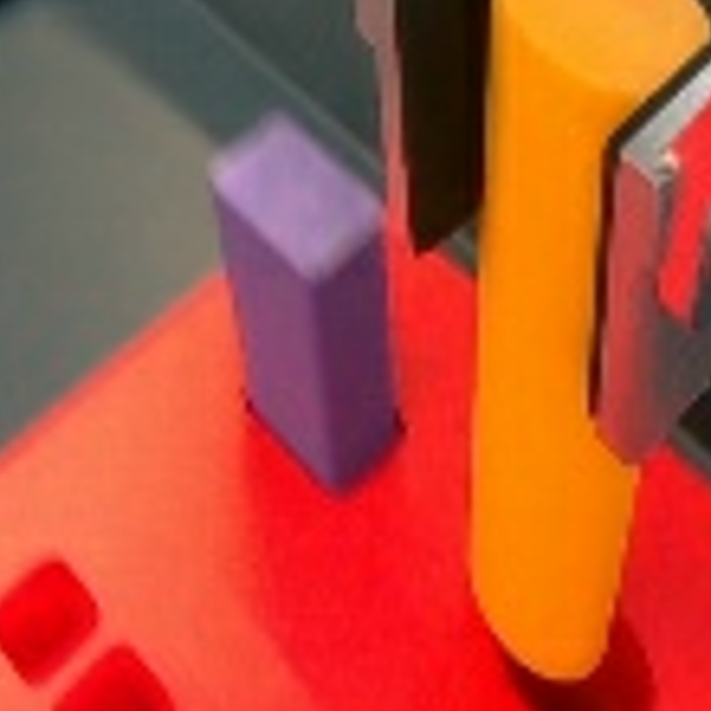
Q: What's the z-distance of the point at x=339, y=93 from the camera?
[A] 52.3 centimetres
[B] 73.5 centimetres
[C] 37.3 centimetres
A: C
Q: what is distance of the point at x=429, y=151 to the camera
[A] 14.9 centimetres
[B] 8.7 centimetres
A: A
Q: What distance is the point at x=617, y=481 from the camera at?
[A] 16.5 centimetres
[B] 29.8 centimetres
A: A
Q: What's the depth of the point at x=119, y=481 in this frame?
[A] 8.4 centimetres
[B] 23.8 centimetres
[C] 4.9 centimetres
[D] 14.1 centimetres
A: B
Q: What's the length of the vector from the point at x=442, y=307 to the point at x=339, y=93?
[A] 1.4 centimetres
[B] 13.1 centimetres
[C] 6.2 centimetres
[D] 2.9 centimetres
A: B
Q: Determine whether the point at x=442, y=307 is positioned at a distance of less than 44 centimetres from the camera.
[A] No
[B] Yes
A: B
